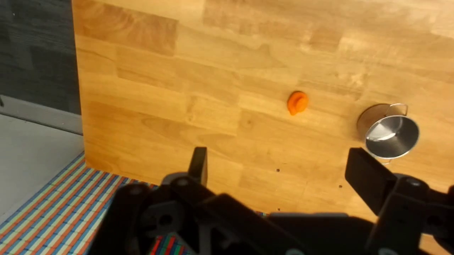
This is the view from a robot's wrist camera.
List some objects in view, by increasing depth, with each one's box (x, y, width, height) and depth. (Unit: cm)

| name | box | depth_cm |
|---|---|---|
| small orange object | [287, 91, 22, 24] | 54.3 |
| small metal pot | [357, 103, 63, 61] | 55.8 |

